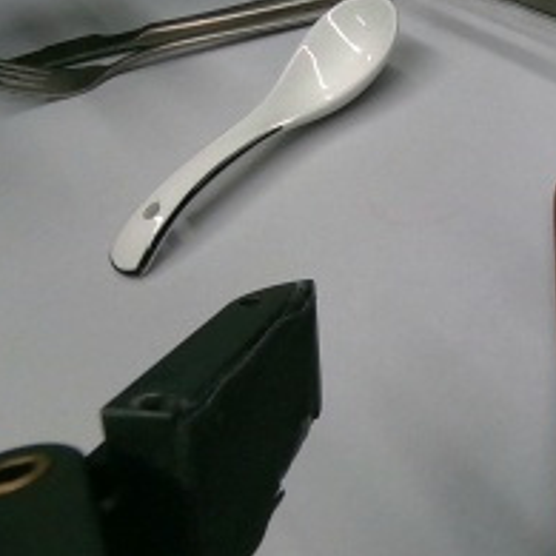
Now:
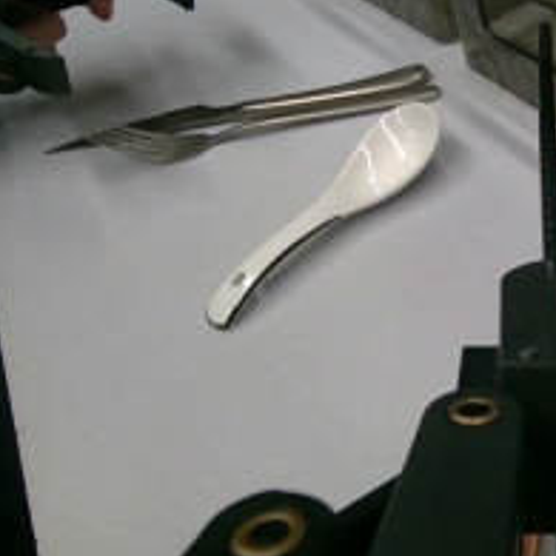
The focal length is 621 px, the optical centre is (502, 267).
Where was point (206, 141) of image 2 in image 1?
[102, 72]
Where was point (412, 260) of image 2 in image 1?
[378, 173]
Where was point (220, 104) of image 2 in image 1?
[118, 31]
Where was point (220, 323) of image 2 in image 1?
[130, 269]
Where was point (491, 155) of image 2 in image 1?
[463, 54]
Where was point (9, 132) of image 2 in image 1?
out of view
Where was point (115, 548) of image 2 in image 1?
out of view
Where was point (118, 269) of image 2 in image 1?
out of view
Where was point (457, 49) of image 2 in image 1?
out of view
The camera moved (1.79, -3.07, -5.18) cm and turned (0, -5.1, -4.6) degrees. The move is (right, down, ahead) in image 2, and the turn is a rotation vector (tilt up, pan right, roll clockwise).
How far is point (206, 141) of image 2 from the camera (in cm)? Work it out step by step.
In image 1: (102, 72)
Lens distortion: small
With the camera's turn undone = (102, 72) rotated by (0, 5.1, 4.6) degrees = (192, 54)
Shift in y = 54 − 141 = -87 px
Pixels from centre = 54 − 267 = -213 px
Depth = (focal length × move down − pixels from centre × move ahead) ÷ shift = (621 × (-3.07) − (-213) × (-5.18)) ÷ (-87) = (-1906.47 − 1103.34) ÷ (-87) = -3009.81 ÷ (-87) = 34.6 cm
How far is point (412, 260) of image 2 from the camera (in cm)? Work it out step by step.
In image 1: (378, 173)
Lens distortion: small
With the camera's turn undone = (378, 173) rotated by (0, 5.1, 4.6) degrees = (442, 167)
Shift in y = 167 − 260 = -93 px
Pixels from centre = 167 − 267 = -100 px
Depth = (focal length × move down − pixels from centre × move ahead) ÷ shift = (621 × (-3.07) − (-100) × (-5.18)) ÷ (-93) = (-1906.47 − 518) ÷ (-93) = -2424.47 ÷ (-93) = 26.1 cm
